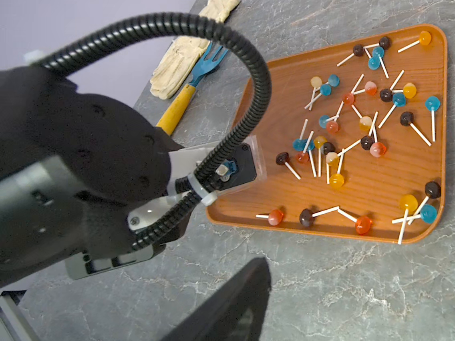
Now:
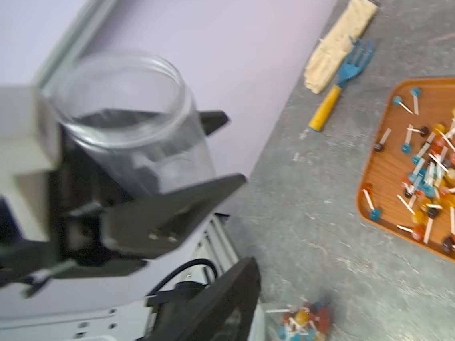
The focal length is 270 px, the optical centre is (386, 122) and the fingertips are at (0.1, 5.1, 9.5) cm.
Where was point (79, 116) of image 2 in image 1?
out of view
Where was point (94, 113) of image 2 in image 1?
out of view
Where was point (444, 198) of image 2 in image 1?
[302, 171]
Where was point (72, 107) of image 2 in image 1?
out of view
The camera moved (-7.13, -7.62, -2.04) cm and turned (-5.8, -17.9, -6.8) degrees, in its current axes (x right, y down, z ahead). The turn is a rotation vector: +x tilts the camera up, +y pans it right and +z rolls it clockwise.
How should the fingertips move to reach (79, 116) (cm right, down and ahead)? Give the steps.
In image 1: out of view, so can't triangulate
Depth ≈ 13.2 cm
Right of the camera = (x − centre x) × depth / focal length = (79 − 386) × 13.2 / 270 = -15.0 cm
Down from the camera = (y − centre y) × depth / focal length = (116 − 122) × 13.2 / 270 = -0.3 cm
From the fingertips = (right, down, depth) − fingertips = (-15.0, -0.3, 13.2) − (0.1, 5.1, 9.5) = (-15.1, -5.4, 3.7) cm
Would the fingertips close on that exact spot? no
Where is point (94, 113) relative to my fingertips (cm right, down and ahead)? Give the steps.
In image 1: out of view, so can't triangulate
Depth ≈ 13.5 cm
Right of the camera = (x − centre x) × depth / focal length = (94 − 386) × 13.5 / 270 = -14.6 cm
Down from the camera = (y − centre y) × depth / focal length = (113 − 122) × 13.5 / 270 = -0.5 cm
From the fingertips = (right, down, depth) − fingertips = (-14.6, -0.5, 13.5) − (0.1, 5.1, 9.5) = (-14.7, -5.6, 4.0) cm
Would the fingertips close on that exact spot? no
